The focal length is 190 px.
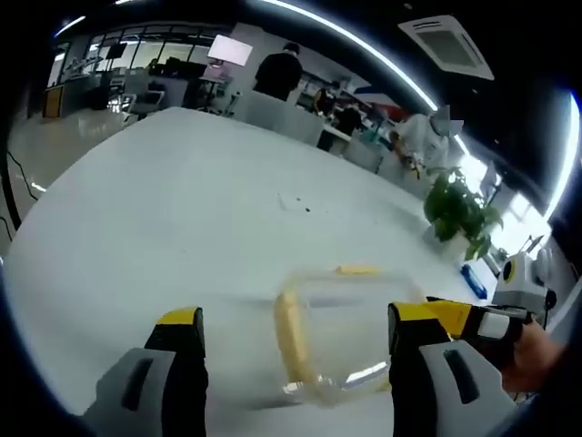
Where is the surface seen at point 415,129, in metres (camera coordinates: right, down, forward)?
(0.912, -0.681, 1.165)

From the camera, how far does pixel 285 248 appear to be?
0.267 meters

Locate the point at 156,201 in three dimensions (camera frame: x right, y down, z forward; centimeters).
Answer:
(-19.9, -2.3, 22.0)

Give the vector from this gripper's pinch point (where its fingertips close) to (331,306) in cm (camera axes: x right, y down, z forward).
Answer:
(4.2, 5.0, 7.8)

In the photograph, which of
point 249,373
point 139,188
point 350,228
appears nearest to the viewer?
point 249,373

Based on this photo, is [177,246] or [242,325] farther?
[177,246]

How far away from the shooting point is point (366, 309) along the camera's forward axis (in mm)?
215

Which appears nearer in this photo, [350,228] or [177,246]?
[177,246]

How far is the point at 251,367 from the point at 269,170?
0.407 meters

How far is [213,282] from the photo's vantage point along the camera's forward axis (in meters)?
0.178

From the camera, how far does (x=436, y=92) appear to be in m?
2.779

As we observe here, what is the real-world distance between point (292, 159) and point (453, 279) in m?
0.663

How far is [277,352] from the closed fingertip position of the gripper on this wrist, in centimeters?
7.8

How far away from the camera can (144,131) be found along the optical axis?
35.3cm

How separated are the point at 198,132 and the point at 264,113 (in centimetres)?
41.6

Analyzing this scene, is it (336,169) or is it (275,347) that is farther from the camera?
(336,169)

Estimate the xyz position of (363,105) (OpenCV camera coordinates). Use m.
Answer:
(1.735, -2.948, 4.193)

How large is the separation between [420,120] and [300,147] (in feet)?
3.683

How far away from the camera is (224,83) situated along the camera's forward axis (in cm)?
207.2

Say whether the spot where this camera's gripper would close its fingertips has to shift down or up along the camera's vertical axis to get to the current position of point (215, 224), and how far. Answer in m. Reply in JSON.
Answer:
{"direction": "up", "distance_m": 0.042}

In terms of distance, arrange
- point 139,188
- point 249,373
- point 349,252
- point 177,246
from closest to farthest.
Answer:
point 249,373, point 177,246, point 139,188, point 349,252

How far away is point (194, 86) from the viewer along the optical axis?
8.880 feet

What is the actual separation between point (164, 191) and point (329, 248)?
0.279 m

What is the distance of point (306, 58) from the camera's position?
11.430ft

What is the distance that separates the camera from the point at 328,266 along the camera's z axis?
0.274 meters

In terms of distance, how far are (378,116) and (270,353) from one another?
4537 millimetres

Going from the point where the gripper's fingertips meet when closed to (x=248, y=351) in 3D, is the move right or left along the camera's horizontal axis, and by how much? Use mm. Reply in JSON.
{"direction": "left", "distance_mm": 40}
